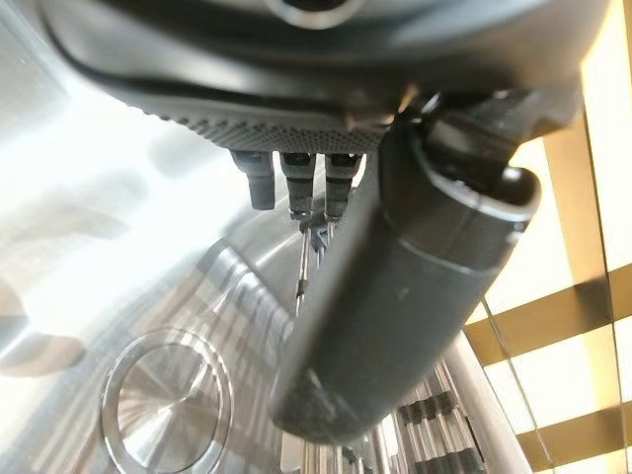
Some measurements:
1. Does the gap between the lens and the spot at <116, 420> exceed 12 centimeters?
(1) No (2) Yes
(2) Yes
2. Quick one: depth of the spot at <385, 355>?
(1) 13 centimeters (2) 6 centimeters
(2) 6 centimeters
3. Estimate how far from the lens the spot at <236, 246> is.
(1) 82 centimeters (2) 43 centimeters (3) 22 centimeters
(2) 43 centimeters
4. Between the spot at <152, 362> and the spot at <317, 373>, what's closest to the camera?
(1) the spot at <317, 373> (2) the spot at <152, 362>
(1) the spot at <317, 373>
5. The spot at <198, 406> from the spot at <116, 420>, distance?
(1) 4 centimeters (2) 7 centimeters (3) 3 centimeters (4) 11 centimeters
(2) 7 centimeters
